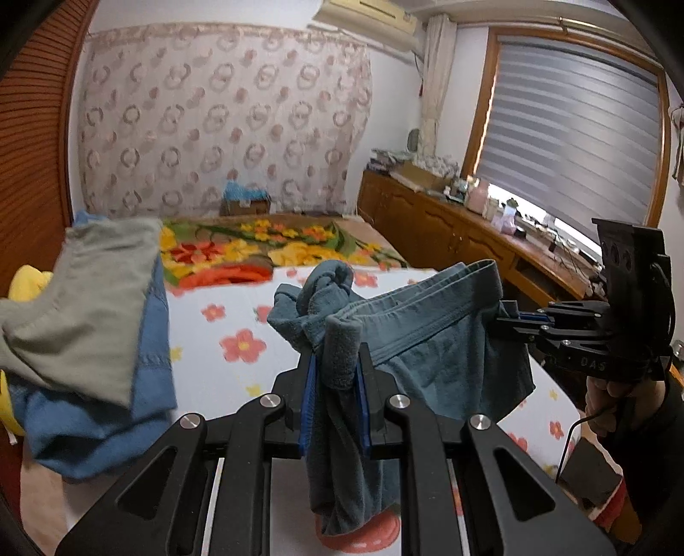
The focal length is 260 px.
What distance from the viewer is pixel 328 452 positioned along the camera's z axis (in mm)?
107

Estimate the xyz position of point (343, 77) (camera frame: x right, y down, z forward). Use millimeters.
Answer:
(69, -1618, 1545)

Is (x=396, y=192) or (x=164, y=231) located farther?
(x=396, y=192)

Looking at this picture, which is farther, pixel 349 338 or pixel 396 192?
pixel 396 192

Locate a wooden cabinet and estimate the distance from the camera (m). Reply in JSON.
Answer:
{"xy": [462, 239], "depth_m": 1.427}

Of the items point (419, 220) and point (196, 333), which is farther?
point (419, 220)

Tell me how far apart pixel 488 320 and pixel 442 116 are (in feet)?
7.398

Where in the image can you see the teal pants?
[432,342]

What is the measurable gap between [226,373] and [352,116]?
2.117 metres

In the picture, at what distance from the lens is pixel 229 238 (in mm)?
1082

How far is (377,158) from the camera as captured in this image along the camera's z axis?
79.01 inches

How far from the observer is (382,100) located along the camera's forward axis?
1773mm

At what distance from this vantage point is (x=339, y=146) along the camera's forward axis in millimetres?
1884

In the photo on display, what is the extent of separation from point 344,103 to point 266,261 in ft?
5.074

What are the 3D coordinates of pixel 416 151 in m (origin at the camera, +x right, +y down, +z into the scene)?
(0.698, -1.174, 1.971)

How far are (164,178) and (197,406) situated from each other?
1.849m

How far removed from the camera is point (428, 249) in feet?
5.471

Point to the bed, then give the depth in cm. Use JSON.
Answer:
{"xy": [240, 372], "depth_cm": 25.9}

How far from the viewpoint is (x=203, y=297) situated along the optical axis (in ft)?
1.122

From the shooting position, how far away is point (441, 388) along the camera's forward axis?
0.462 feet
